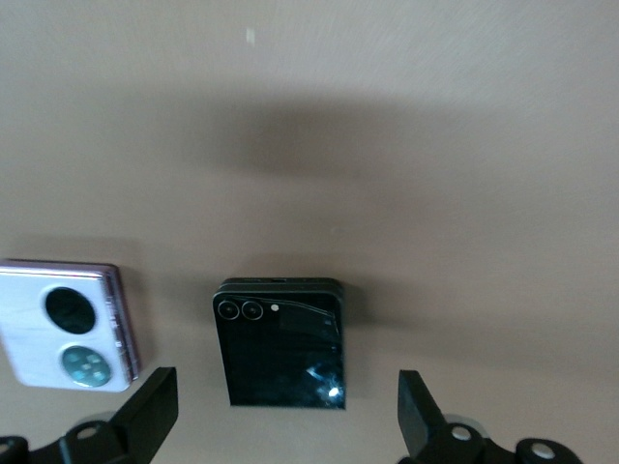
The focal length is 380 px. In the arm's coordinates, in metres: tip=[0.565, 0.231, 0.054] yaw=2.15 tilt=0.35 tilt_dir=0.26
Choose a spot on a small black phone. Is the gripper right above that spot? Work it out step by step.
Small black phone: pixel (280, 331)
Spot straight below the gripper: (301, 318)
Gap right in the image ≈ -0.012 m
Gap up in the image ≈ -0.010 m
Image right, in the arm's axes = (cos(yaw), sin(yaw)) = (cos(2.15), sin(2.15)) = (-0.547, 0.837)
Image up, in the arm's axes = (-sin(yaw), cos(yaw)) = (-0.837, -0.547)
Move = gap right × image right + gap up × image up = -0.012 × (-0.547, 0.837) + (-0.010) × (-0.837, -0.547) = (0.015, -0.005) m
Goal = tip + move = (0.565, 0.231) + (0.015, -0.005) = (0.580, 0.226) m
Length of the move = √(0.015² + (-0.005)²) = 0.016 m
Lined up (within 0.02 m)? 0.016 < 0.02, so yes
